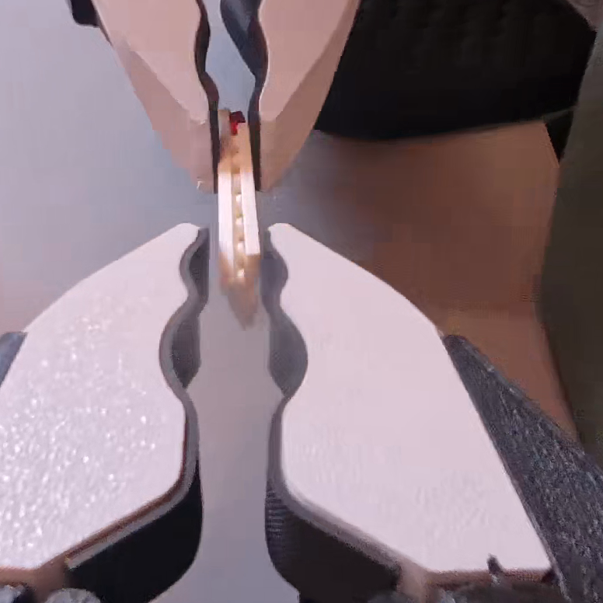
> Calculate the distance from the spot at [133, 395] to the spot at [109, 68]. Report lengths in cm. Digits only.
21.0
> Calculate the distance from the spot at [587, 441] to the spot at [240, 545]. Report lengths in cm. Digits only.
11.7
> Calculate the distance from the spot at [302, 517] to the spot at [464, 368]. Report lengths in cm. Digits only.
3.5
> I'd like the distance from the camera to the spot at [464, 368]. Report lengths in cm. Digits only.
9.3
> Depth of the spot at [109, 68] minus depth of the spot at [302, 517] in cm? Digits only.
18.0
